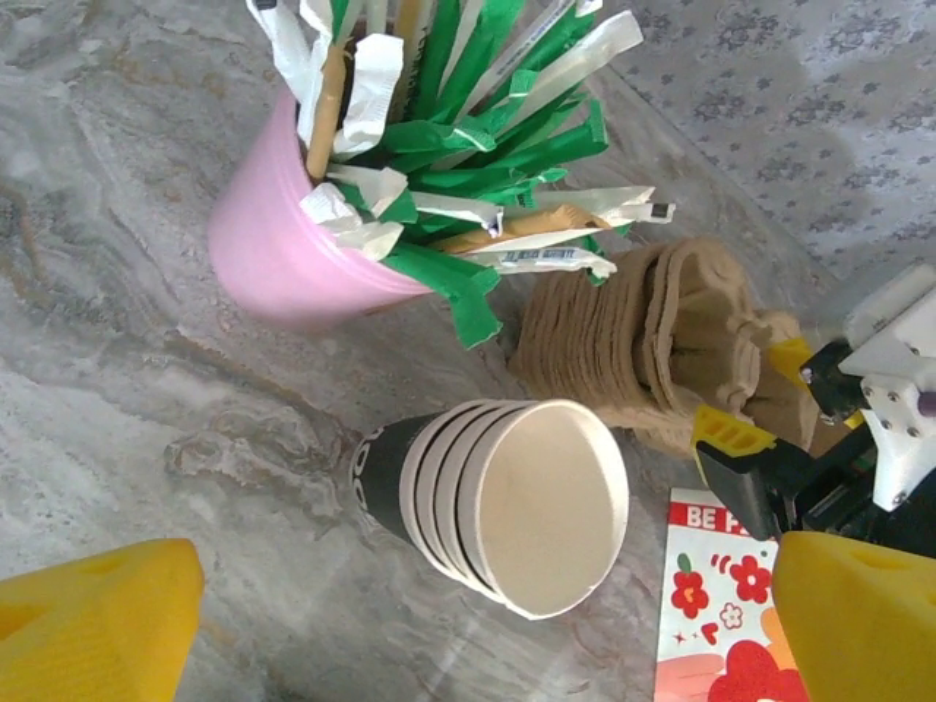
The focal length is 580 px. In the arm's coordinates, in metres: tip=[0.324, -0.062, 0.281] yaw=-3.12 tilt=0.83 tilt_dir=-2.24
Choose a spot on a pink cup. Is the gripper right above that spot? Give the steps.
Pink cup: at (281, 266)
Going straight down, the gripper lands at: (207, 480)
Gap right in the image ≈ 0.009 m
Gap up in the image ≈ 0.097 m
Image right, in the arm's axes = (cos(yaw), sin(yaw)) = (cos(-3.12), sin(-3.12)) = (-1.000, -0.022)
Image up, in the arm's axes = (-sin(yaw), cos(yaw)) = (0.022, -1.000)
Move = gap right × image right + gap up × image up = 0.009 × (-1.000, -0.022) + 0.097 × (0.022, -1.000) = (-0.007, -0.097) m
Target = tip + move = (0.324, -0.062) + (-0.007, -0.097) = (0.317, -0.159) m
Length of the move = √((-0.007)² + (-0.097)²) = 0.097 m
Lined up (within 0.02 m)? 0.097 ≥ 0.02, so no
